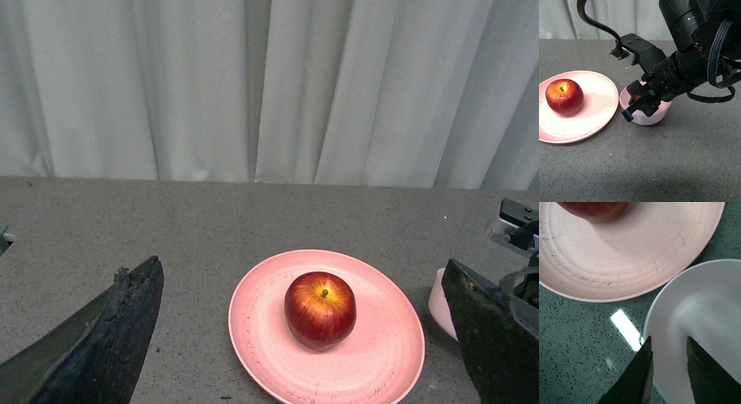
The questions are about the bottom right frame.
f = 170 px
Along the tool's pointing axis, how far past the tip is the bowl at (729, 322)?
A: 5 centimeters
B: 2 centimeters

A

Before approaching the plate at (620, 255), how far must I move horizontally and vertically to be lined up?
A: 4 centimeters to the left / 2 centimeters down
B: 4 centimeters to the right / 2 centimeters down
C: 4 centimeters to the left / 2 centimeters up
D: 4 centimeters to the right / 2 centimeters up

C

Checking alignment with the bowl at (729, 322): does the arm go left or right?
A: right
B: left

A

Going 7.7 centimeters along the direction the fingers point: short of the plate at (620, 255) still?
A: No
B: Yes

B

